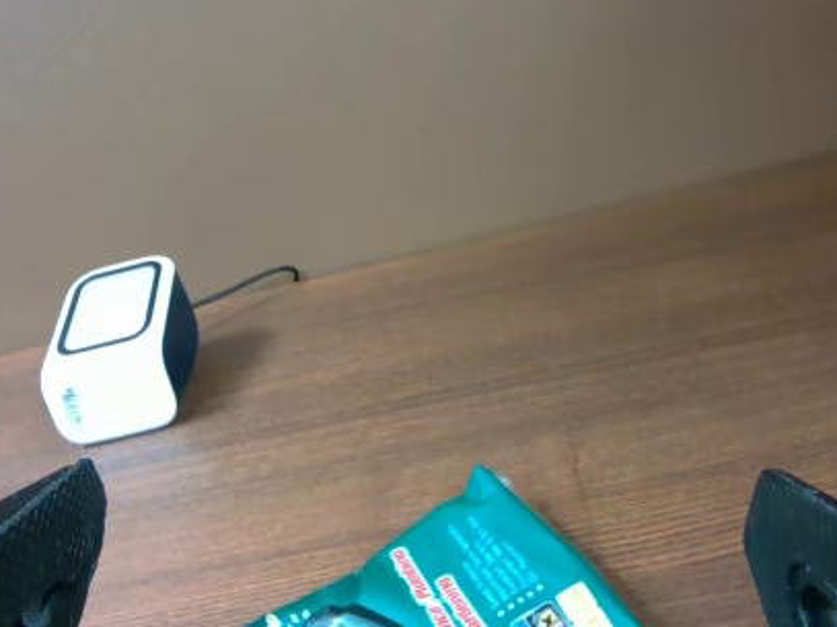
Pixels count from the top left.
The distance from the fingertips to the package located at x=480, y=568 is 7.8 inches.
